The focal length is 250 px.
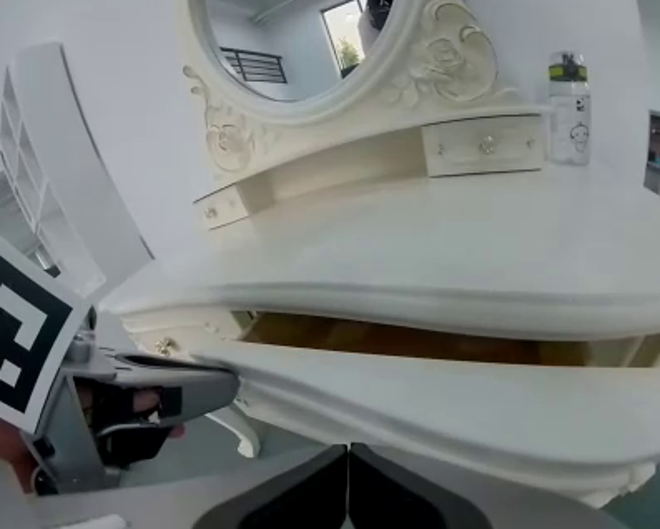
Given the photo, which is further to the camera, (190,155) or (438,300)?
(190,155)

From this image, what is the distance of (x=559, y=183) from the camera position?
233 mm

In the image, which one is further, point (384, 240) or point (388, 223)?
point (388, 223)

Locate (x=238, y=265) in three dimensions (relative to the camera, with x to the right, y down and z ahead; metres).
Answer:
(-0.101, -0.001, 0.277)

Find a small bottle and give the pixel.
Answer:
(569, 105)

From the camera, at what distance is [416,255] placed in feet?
0.543

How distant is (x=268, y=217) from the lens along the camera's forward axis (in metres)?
0.480

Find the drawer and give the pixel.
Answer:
(492, 400)

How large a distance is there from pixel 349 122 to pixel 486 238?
41.6 centimetres

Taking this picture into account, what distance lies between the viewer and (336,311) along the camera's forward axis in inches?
6.56

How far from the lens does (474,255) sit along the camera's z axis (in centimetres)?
14.4

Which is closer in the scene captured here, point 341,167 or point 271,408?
point 271,408

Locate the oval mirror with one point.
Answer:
(293, 2)

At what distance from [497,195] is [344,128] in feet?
1.140

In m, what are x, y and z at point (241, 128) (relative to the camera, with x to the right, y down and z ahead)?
(-0.207, -0.325, 0.577)

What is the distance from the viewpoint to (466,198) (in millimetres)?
248

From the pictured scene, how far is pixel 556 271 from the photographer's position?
0.105 m

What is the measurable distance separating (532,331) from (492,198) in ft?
0.576

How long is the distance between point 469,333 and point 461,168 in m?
0.302

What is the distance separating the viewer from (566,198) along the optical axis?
18.9 centimetres
